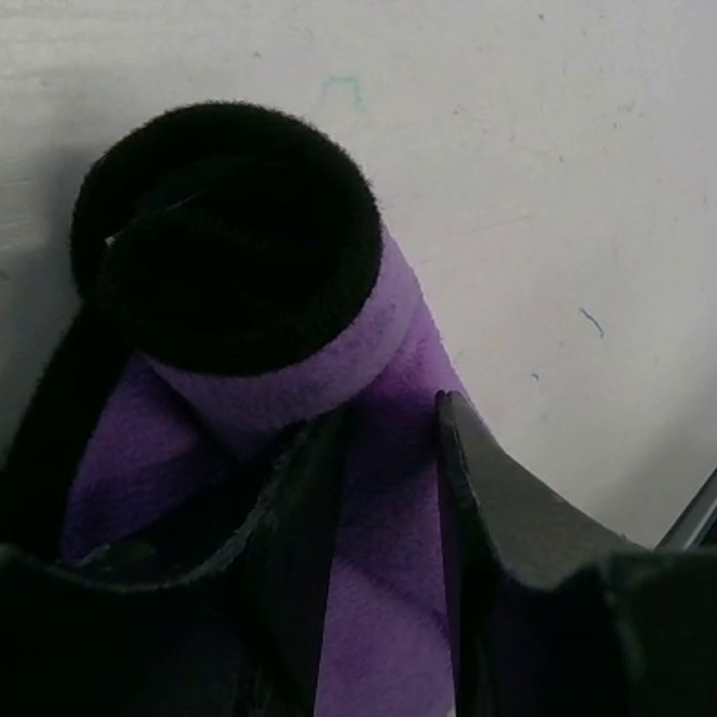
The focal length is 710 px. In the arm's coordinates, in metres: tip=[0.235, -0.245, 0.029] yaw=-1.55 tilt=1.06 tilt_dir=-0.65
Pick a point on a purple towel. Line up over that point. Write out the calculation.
Purple towel: at (259, 205)
Spot straight below the gripper: (388, 402)
Offset right in the image ≈ -0.035 m
Offset up in the image ≈ 0.040 m
Image right, in the arm's axes = (cos(yaw), sin(yaw)) = (cos(-1.55), sin(-1.55)) = (0.021, -1.000)
Image up, in the arm's axes = (-sin(yaw), cos(yaw)) = (1.000, 0.021)
Move = offset right · image right + offset up · image up = -0.035 · (0.021, -1.000) + 0.040 · (1.000, 0.021) = (0.039, 0.036) m
New position = tip + move = (0.235, -0.245) + (0.039, 0.036) = (0.274, -0.209) m
Distance to move = √(0.039² + 0.036²) = 0.053 m
Already lined up (within 0.02 m)? 0.053 ≥ 0.02, so no
